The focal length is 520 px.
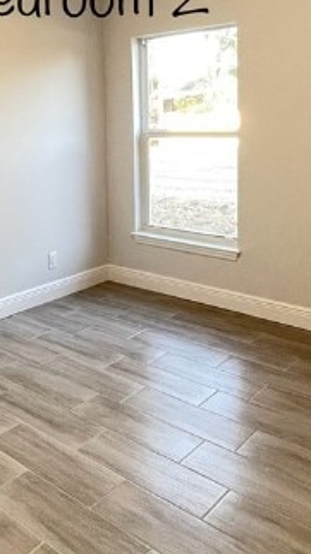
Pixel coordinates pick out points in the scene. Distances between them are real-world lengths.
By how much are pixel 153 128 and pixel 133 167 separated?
0.35 metres

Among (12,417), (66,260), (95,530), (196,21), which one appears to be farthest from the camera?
(66,260)

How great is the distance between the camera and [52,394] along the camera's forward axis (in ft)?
8.85

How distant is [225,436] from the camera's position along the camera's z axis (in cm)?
243

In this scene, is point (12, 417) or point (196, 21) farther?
point (196, 21)

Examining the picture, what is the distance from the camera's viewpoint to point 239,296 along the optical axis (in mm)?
3739

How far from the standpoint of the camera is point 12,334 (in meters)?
3.36

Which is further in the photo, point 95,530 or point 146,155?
point 146,155

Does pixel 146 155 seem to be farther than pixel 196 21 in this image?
Yes

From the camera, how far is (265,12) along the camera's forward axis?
307 cm

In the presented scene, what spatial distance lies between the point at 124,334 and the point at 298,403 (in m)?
1.12

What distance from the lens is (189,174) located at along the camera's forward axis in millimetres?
3857

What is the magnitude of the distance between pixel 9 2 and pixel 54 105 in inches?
31.3

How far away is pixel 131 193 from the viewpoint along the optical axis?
13.5 feet

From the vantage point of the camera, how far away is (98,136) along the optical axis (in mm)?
4076

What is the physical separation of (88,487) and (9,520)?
0.98 ft

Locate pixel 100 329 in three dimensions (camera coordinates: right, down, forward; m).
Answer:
(-0.37, 0.30, 3.45)

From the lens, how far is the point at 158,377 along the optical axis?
2.88m

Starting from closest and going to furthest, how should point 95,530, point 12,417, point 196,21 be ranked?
1. point 95,530
2. point 12,417
3. point 196,21

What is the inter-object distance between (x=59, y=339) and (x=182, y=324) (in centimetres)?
81

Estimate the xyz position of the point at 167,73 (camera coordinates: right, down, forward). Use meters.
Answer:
(0.10, -1.56, 3.75)

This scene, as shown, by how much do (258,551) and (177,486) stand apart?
1.17 feet

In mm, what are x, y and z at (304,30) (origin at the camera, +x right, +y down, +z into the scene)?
(899, -1485, 2974)
